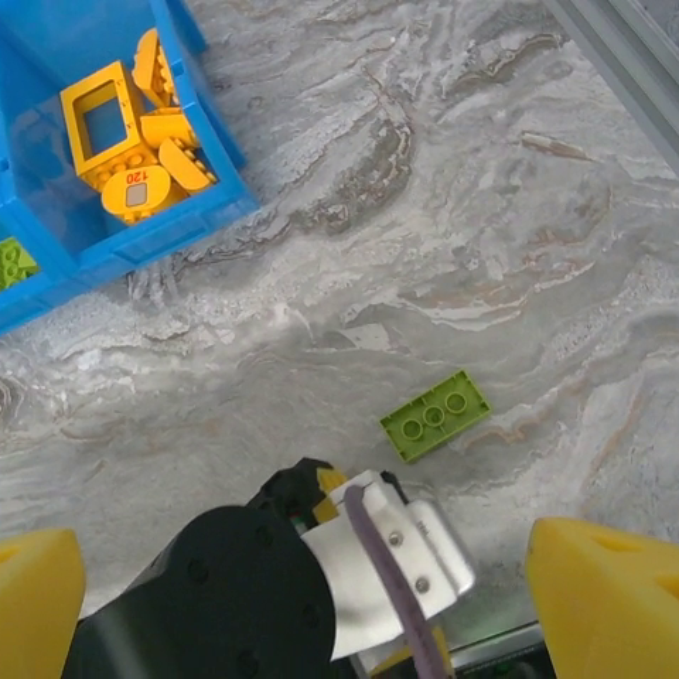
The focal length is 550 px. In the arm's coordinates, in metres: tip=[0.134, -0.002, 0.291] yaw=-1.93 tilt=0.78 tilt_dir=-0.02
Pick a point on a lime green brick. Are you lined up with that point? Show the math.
Lime green brick: pixel (447, 409)
Where the gripper would land if lowered vertically: (410, 518)
Offset right in the picture: about 0.012 m
Offset up in the picture: about 0.061 m
Picture right, in the arm's axes = (cos(yaw), sin(yaw)) = (cos(-1.93), sin(-1.93)) = (-0.352, -0.936)
Picture up, in the arm's axes = (-sin(yaw), cos(yaw)) = (0.936, -0.352)
Move = offset right * picture right + offset up * picture up = 0.012 * (-0.352, -0.936) + 0.061 * (0.936, -0.352) = (0.053, -0.033) m
New position = tip + move = (0.134, -0.002) + (0.053, -0.033) = (0.187, -0.035) m
Distance to move = sqrt(0.053^2 + (-0.033)^2) = 0.062 m
Lined up (within 0.02 m)? 0.062 >= 0.02, so no
